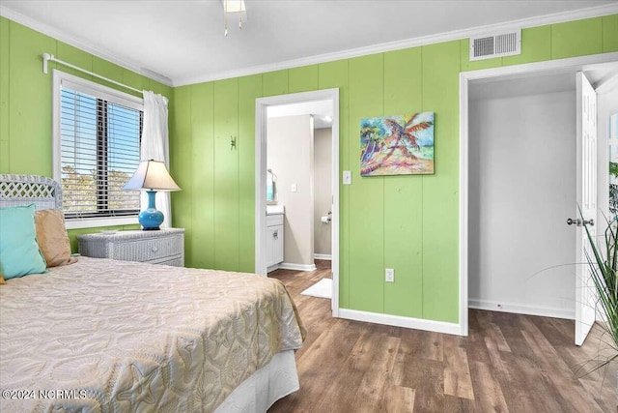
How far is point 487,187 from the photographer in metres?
3.38

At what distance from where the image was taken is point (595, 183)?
2.53m

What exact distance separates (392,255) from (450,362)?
0.95 m

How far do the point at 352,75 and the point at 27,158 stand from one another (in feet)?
8.99

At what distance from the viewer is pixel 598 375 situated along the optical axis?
6.63 ft

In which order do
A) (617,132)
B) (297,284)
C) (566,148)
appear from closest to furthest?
(617,132), (566,148), (297,284)

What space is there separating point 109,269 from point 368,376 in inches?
66.8

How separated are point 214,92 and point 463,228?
2877mm

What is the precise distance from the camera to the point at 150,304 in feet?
4.21

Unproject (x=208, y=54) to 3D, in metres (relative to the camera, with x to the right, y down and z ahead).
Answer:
(-0.96, -1.44, 3.10)

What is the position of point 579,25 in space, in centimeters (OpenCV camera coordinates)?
(197, -131, 238)

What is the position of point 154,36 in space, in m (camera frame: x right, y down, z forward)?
(-1.30, -1.42, 2.75)

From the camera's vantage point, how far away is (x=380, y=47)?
2908 millimetres

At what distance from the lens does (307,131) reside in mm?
5105

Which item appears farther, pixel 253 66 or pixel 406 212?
pixel 253 66

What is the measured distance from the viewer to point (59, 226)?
2.19 m

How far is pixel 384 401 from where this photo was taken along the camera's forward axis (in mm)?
1771

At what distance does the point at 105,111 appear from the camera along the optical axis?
314cm

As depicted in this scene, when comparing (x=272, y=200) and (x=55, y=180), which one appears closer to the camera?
(x=55, y=180)

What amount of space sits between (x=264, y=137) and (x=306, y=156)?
1.74 metres

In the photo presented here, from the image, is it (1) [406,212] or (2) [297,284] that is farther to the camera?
(2) [297,284]

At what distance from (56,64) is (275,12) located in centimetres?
187

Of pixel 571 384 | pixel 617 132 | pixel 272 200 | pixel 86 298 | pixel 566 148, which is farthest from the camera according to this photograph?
pixel 272 200
